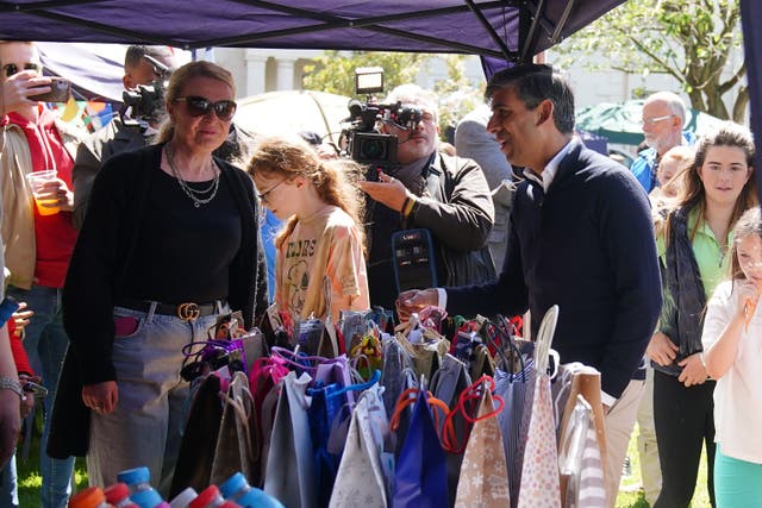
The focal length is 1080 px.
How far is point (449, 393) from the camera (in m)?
2.570
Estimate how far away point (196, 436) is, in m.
2.633
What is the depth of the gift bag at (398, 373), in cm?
273.4
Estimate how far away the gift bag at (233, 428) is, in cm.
253.3
